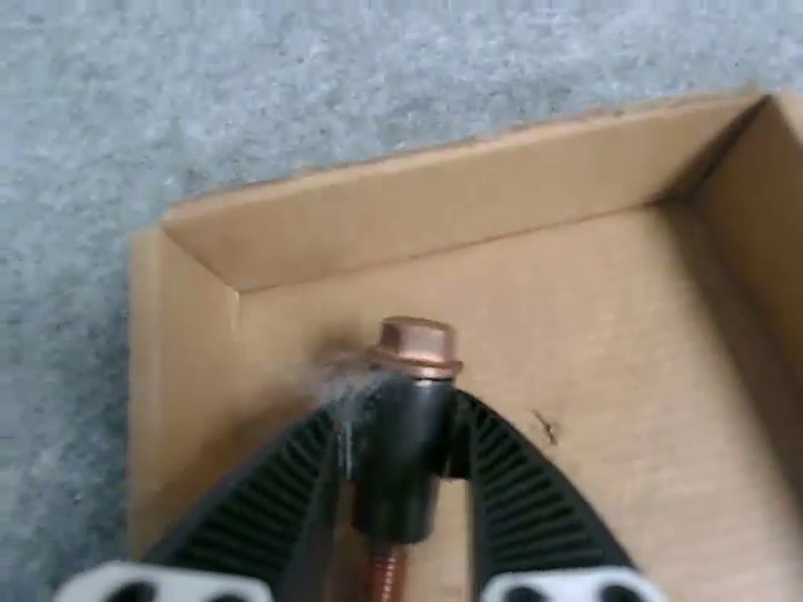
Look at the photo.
Taking the camera as the origin, where is the copper bolt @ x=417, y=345? Express it as x, y, z in cm along x forward, y left, z up.

(11.7, 0.0, -0.9)

